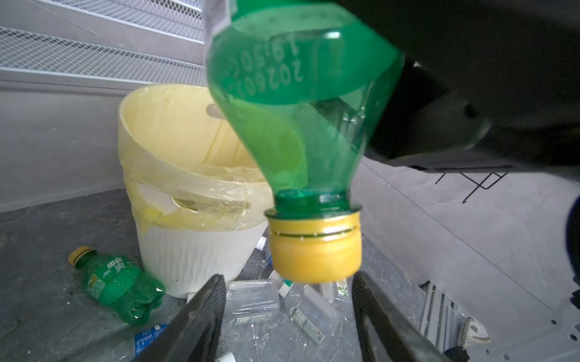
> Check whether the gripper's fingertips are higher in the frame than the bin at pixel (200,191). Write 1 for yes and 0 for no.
0
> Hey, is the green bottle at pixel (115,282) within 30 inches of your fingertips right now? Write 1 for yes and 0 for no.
1
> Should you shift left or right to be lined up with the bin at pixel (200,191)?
left
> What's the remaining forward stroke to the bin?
roughly 4.5 inches
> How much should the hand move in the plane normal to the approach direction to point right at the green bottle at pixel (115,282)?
10.5 inches to the left, 7.7 inches down
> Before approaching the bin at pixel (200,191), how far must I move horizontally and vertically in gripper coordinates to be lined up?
3.4 inches to the left, 0.8 inches down
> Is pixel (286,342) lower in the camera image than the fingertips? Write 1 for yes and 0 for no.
1
